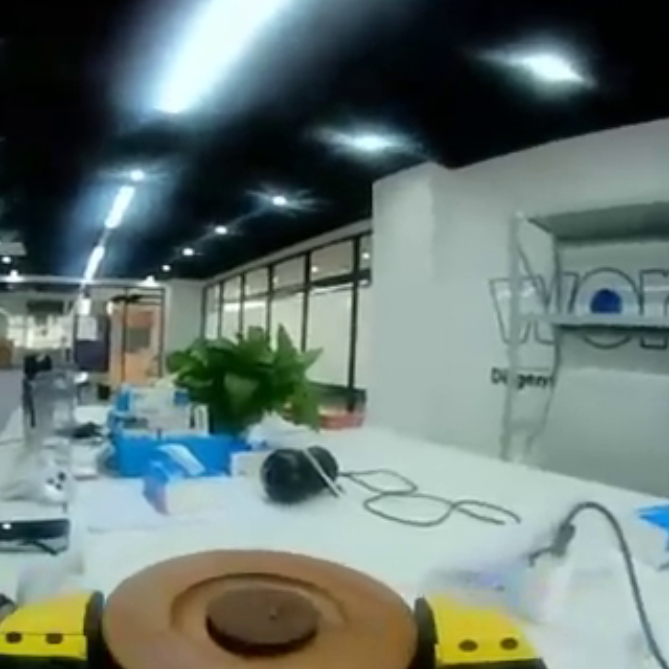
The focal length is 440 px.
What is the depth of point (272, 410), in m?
0.972
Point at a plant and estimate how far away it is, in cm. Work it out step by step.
Pixel: (247, 377)
Edges: (180, 388), (305, 375)
Span in the image = sqrt((305 - 180)^2 + (388 - 375)^2) = 126 px
True span ≈ 29.3 cm
Depth = focal length * true span / span in the image = 440 * 29.3 / 126 = 102.3 cm
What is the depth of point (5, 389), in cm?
401.7
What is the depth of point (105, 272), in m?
5.593
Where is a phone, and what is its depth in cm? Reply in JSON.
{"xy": [1, 534], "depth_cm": 46.4}
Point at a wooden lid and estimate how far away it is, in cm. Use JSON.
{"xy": [262, 663], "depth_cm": 8.0}
